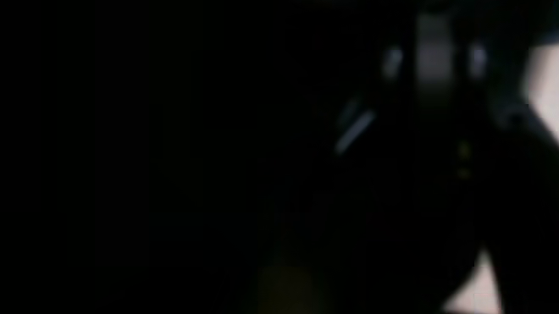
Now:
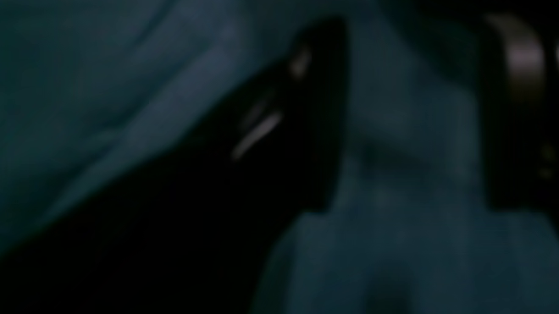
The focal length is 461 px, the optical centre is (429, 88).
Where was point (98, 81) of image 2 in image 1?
out of view
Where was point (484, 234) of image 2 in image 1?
out of view
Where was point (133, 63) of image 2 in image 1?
out of view
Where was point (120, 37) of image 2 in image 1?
out of view
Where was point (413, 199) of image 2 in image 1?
out of view
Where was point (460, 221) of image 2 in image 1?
out of view
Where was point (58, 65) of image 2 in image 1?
out of view
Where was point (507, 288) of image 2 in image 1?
out of view
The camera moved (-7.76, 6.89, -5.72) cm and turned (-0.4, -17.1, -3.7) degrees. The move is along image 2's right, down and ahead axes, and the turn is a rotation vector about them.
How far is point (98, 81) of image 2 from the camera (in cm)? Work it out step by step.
In image 1: out of view, so can't triangulate
Estimated depth ≈ 12.5 cm
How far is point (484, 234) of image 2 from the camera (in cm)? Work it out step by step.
In image 1: out of view, so can't triangulate
Estimated depth ≈ 16.4 cm
